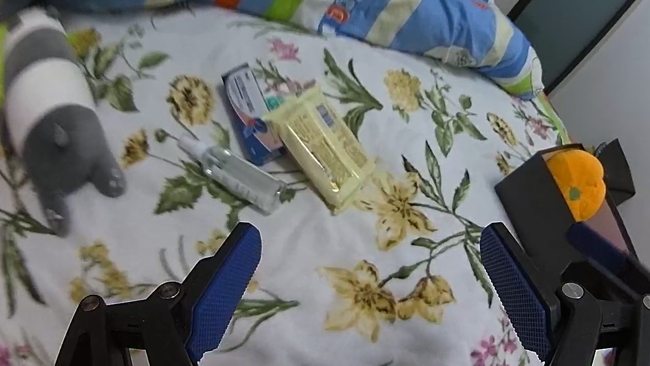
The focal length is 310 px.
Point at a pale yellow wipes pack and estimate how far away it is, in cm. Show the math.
Location: (324, 146)
Edge pixels: (287, 97), (358, 191)
Apparent size = sqrt((358 - 287)**2 + (191 - 97)**2) = 118 px
Real size ~ 14.7 cm
Distance from the camera = focal length * real size / apparent size = 310 * 14.7 / 118 = 38.6 cm
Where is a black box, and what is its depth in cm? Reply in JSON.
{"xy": [537, 194], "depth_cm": 44.3}
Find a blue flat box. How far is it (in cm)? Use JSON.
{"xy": [250, 111], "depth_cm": 37.3}
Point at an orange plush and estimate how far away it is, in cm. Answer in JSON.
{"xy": [578, 182], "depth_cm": 48.0}
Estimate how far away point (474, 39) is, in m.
0.612
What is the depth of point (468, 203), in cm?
46.8
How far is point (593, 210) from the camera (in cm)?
47.6
